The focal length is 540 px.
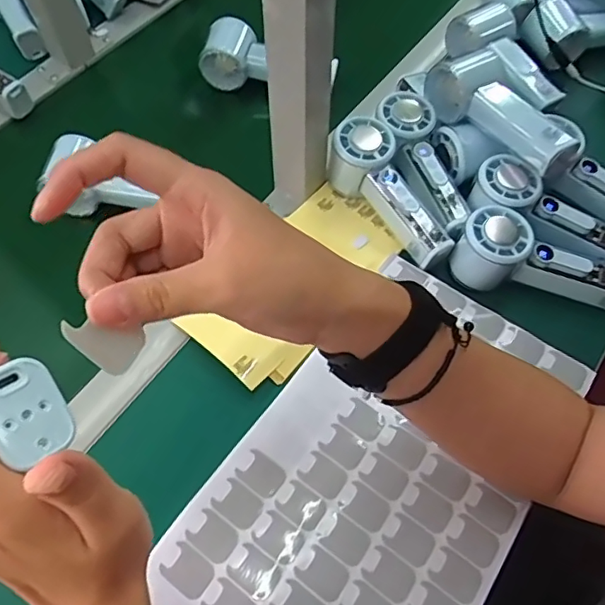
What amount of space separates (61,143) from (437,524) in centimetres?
47.2

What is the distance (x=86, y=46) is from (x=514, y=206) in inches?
20.30

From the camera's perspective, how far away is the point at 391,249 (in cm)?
51.7

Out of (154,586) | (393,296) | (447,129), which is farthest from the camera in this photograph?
(447,129)

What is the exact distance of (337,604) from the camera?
0.36 metres

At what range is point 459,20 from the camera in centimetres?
60.9

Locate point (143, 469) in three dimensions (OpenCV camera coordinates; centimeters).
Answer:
(-12.2, 12.8, 41.7)

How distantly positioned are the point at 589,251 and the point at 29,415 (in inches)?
18.21

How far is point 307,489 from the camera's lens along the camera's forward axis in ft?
1.30

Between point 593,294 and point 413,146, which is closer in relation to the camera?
point 593,294

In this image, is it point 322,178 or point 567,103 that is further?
point 567,103

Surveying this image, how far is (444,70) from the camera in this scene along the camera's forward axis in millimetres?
505

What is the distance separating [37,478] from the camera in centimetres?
17.4

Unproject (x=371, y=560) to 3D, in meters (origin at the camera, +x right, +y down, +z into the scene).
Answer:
(0.047, 0.177, 0.373)

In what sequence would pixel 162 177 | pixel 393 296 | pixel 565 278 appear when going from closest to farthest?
pixel 162 177 < pixel 393 296 < pixel 565 278

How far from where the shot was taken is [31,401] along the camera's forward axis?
20.9 cm

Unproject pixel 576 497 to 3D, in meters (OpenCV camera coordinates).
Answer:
(0.172, 0.122, 0.340)

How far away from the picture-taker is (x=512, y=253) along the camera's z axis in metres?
0.45

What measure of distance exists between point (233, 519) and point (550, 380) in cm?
23.2

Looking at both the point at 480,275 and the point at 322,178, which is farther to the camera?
the point at 322,178

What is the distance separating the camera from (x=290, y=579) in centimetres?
36.3

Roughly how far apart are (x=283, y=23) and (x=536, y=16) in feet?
1.21

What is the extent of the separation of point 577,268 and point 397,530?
0.871ft
